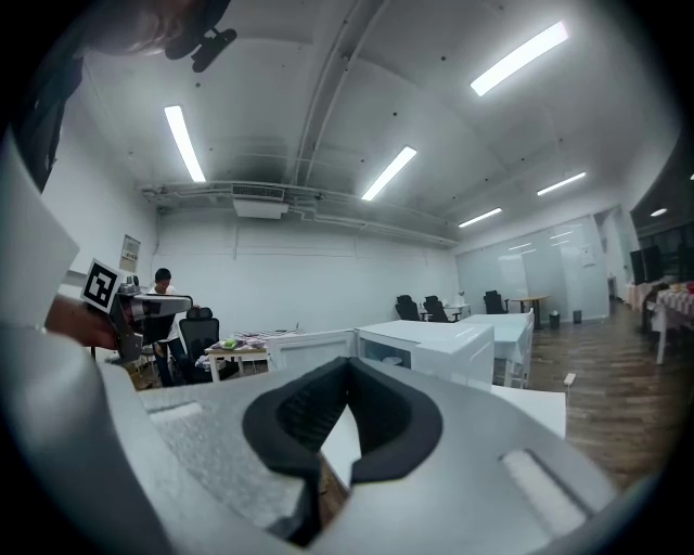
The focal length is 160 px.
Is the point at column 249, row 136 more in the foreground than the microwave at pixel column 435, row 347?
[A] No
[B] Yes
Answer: A
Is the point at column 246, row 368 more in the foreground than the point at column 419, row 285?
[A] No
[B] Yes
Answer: B
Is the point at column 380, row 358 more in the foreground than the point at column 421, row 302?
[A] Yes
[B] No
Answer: A
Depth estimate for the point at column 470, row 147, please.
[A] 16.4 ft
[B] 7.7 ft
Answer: B
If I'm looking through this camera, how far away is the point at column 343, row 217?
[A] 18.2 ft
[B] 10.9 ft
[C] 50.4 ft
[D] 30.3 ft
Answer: B
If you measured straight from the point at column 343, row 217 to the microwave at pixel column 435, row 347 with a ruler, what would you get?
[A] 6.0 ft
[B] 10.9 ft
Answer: B
